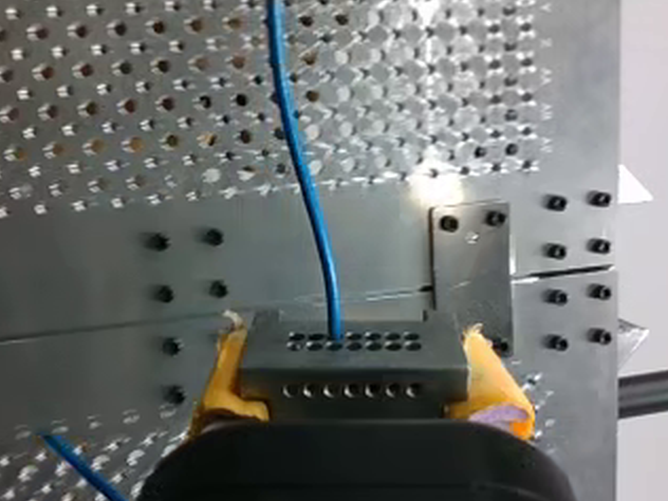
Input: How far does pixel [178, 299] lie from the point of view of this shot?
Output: 367 millimeters
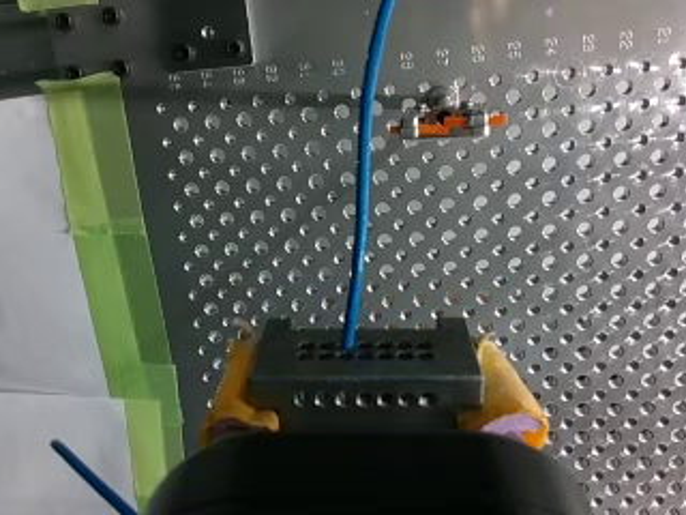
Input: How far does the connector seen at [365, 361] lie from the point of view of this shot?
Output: 120 millimeters
